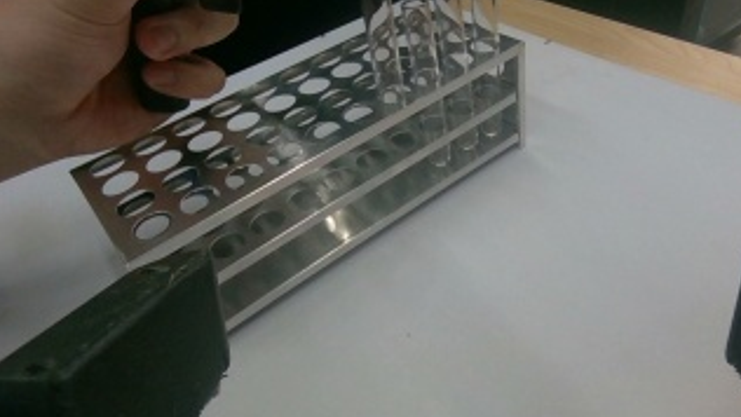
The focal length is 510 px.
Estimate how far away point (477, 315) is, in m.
0.263
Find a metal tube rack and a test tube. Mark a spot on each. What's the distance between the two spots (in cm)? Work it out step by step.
Metal tube rack: at (270, 181), depth: about 24.2 cm
Test tube: at (383, 52), depth: about 27.7 cm
Offset across the image: about 9.1 cm
Depth offset = 27.7 - 24.2 = 3.5 cm
Total distance = sqrt(offset across the image^2 + depth offset^2) = sqrt(9.1^2 + 3.5^2) = 9.7 cm
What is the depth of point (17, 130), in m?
0.241
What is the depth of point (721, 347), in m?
0.232
